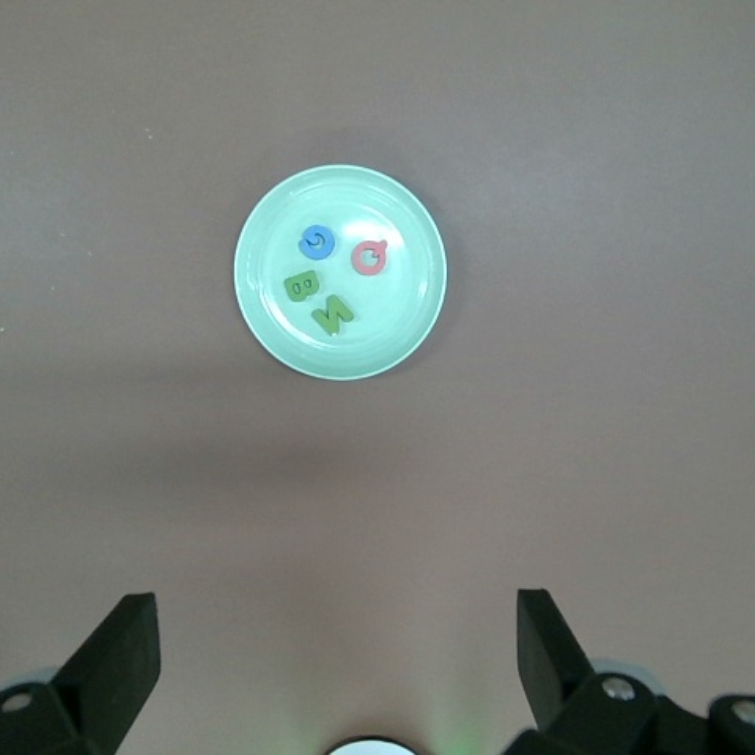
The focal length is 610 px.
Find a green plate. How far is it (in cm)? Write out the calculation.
Pixel: (340, 266)
Opposite edges: (340, 165), (340, 379)
Size in pixels = 379 - 165 = 214 px
Real size ≈ 19.9 cm
Distance = focal length * real size / size in pixels = 610 * 19.9 / 214 = 56.7 cm
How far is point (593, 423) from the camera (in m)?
0.614
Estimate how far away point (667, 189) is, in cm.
56.9
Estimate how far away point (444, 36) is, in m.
0.550
